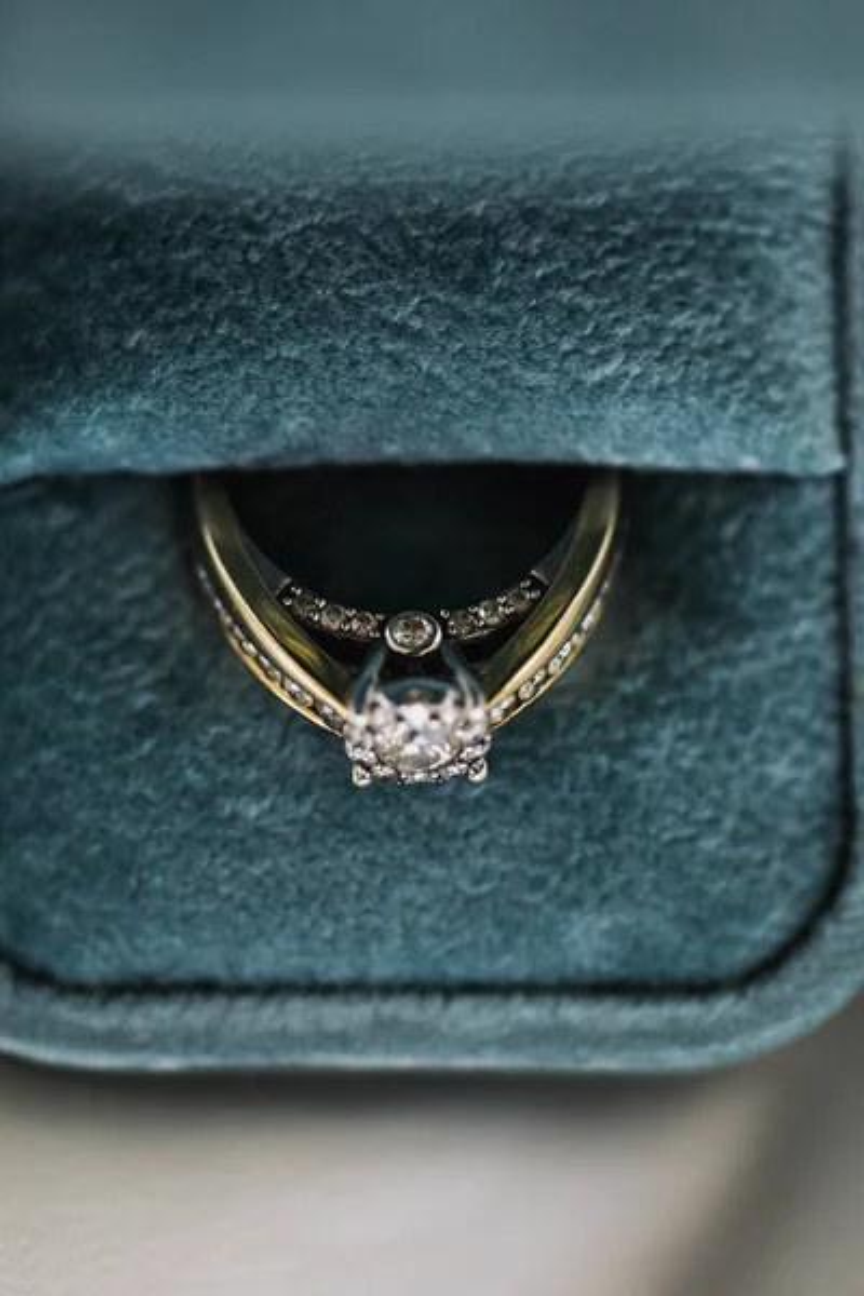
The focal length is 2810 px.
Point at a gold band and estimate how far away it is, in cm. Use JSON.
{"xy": [338, 679], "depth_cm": 13.7}
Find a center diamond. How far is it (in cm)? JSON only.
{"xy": [417, 733], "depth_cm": 13.3}
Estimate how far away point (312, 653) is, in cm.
13.8
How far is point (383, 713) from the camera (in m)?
0.13
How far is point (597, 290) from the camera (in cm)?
13.4
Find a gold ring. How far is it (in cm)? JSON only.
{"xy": [409, 653], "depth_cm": 13.7}
